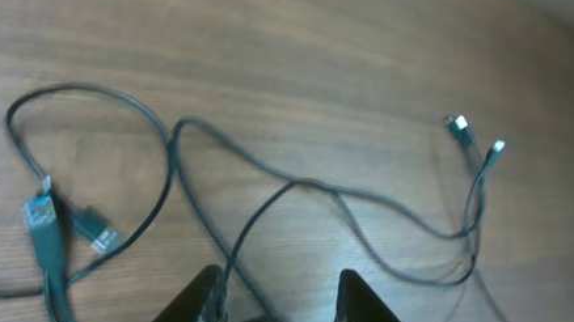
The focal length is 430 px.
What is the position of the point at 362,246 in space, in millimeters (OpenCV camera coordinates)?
(65, 74, 370)

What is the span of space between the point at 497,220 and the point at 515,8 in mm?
349

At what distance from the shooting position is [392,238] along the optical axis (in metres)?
0.39

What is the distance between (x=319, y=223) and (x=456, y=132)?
0.760 ft

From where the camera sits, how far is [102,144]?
0.855ft

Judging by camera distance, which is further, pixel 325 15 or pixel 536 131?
pixel 536 131

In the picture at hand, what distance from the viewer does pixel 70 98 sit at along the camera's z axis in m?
0.25

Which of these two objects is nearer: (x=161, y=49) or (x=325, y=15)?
(x=161, y=49)

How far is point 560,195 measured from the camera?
0.61 meters

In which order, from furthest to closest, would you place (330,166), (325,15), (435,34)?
(435,34), (325,15), (330,166)

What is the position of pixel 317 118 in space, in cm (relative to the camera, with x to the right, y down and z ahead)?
(2.6, -3.7, 36.6)

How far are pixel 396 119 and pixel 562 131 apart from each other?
39.1 centimetres

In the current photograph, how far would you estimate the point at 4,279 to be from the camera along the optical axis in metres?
0.22

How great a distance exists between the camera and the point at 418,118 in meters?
0.45

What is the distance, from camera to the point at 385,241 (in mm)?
389

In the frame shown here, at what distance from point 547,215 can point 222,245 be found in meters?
0.49

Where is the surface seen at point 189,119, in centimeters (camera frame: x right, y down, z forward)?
(-6.8, -2.9, 29.6)

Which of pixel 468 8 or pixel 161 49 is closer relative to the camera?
pixel 161 49

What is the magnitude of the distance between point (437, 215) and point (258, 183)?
0.702 feet

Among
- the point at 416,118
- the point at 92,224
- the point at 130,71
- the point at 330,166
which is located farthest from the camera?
the point at 416,118

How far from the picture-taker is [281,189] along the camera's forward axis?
33.2 centimetres

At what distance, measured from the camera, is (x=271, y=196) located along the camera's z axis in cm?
32.6

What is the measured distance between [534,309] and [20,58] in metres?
0.58
